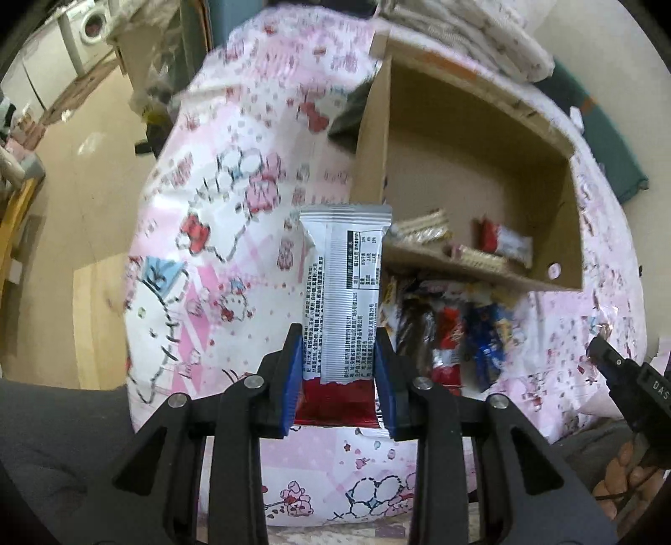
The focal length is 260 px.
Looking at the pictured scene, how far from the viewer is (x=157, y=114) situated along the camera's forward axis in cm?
43.9

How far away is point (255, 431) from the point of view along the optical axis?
62 millimetres

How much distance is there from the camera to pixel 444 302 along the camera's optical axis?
0.239 m

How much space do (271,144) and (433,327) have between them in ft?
0.878

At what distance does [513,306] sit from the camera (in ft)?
0.929

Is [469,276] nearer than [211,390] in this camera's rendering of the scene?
No

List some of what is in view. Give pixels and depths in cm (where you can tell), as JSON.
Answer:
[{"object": "loose snacks", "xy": [453, 336], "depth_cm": 21.7}, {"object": "bedspread", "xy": [218, 235], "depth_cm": 22.6}, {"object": "silver-and-red bar", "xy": [344, 294], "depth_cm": 11.1}, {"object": "cardboard box", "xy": [562, 197]}]

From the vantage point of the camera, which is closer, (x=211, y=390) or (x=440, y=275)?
(x=211, y=390)

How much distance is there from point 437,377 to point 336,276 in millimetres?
175

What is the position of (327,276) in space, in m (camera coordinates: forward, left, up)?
(0.113, 0.004, -0.003)

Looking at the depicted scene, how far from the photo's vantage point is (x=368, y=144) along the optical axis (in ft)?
0.700

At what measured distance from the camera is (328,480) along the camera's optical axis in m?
0.172

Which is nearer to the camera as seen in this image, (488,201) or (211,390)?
(211,390)

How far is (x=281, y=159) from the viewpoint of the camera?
0.273m

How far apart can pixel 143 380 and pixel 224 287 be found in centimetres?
12.0

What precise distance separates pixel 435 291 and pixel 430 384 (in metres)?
0.176

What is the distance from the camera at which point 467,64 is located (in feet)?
1.764

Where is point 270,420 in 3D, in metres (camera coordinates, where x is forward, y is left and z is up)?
(0.064, 0.020, -0.044)
